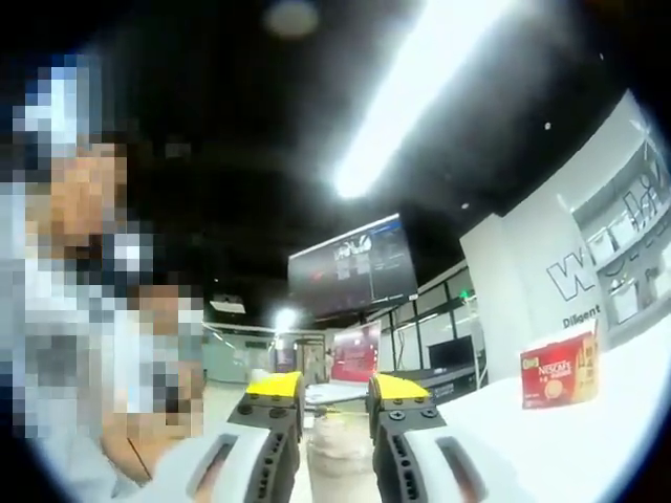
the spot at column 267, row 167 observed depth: 196 cm
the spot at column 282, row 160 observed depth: 191 cm
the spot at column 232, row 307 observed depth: 472 cm
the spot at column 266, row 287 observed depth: 422 cm
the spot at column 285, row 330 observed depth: 555 cm
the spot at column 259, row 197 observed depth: 231 cm
